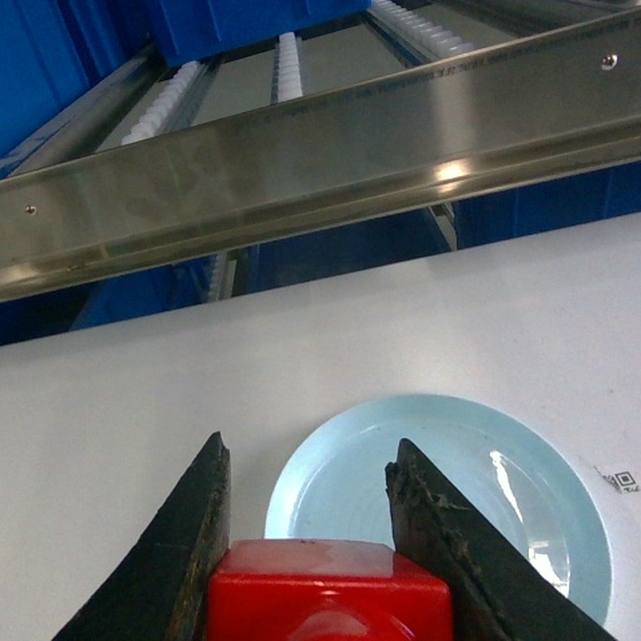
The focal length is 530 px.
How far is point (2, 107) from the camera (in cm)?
54.1
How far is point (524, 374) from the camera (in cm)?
37.8
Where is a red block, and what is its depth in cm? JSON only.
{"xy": [330, 593], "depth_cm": 7.1}
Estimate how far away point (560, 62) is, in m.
0.338
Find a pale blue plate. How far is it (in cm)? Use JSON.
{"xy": [480, 461], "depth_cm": 33.6}
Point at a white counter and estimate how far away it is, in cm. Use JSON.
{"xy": [24, 442], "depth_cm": 45.4}
